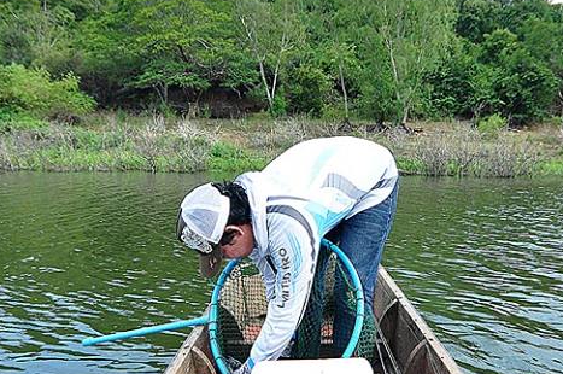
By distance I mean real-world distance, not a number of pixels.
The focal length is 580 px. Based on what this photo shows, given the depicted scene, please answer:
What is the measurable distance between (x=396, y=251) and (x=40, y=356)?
744cm

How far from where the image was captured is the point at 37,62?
44.6 meters

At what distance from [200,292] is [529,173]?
21955mm

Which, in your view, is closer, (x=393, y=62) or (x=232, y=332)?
(x=232, y=332)

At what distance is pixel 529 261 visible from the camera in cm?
1163

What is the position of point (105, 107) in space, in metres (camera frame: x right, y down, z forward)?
(-13.59, -6.15, 44.91)

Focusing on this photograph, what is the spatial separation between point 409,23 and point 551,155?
11741 millimetres

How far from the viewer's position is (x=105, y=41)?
43.5 meters

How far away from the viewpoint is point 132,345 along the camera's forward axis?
7310 mm

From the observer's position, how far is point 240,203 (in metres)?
3.43

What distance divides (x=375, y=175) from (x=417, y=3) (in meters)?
33.1

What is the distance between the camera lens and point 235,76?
42486mm

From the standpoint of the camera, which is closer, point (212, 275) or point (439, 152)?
point (212, 275)

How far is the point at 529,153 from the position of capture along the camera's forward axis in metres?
28.7

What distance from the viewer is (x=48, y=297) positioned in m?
9.11

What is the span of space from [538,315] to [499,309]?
55cm

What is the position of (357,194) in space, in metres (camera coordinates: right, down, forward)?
(0.54, 0.05, 4.05)

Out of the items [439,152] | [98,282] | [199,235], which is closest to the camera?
[199,235]

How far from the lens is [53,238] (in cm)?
1307

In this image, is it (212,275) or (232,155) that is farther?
(232,155)

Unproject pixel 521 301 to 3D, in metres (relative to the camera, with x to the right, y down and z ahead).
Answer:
(3.85, 1.82, 9.13)

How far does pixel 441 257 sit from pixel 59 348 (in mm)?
7578

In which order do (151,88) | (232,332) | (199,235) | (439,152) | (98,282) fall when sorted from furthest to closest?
(151,88)
(439,152)
(98,282)
(232,332)
(199,235)
